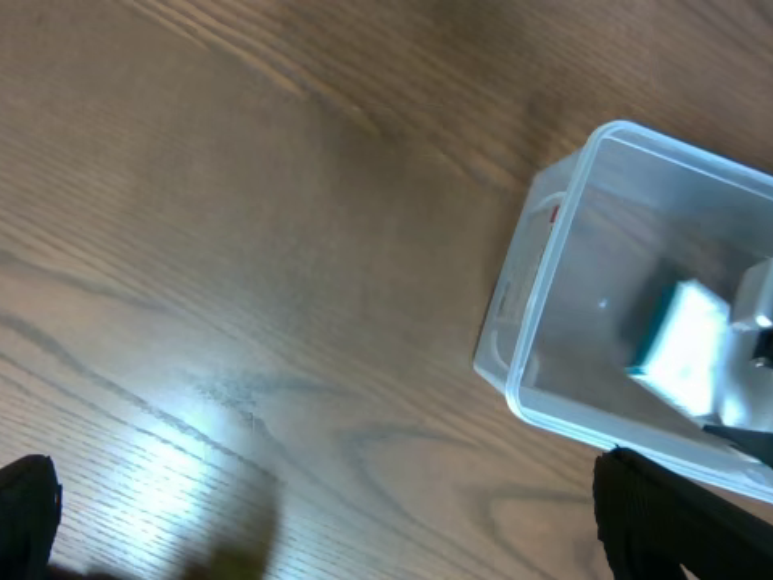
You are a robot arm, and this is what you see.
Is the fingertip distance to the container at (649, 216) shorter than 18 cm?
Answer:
no
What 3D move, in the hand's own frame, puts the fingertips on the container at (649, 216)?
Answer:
24.0 cm right; 5.4 cm down; 32.1 cm forward
